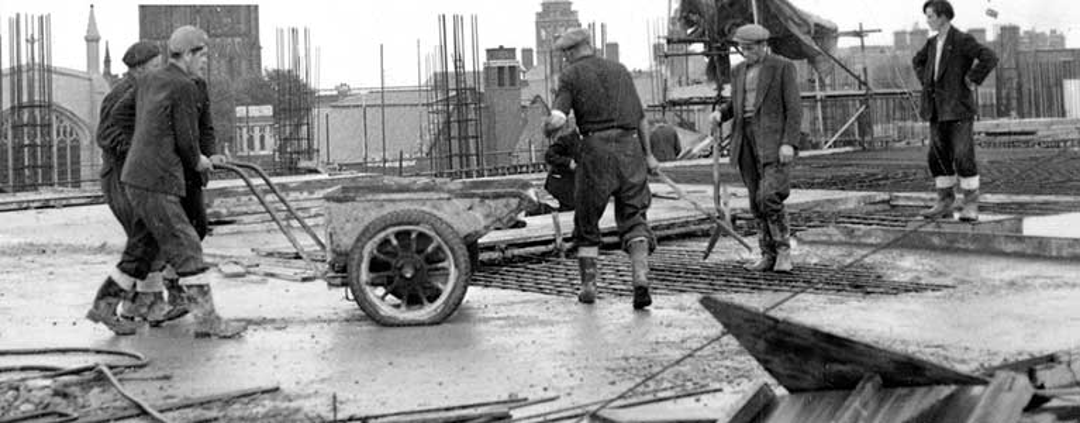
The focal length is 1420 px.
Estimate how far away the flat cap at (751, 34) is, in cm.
965.6
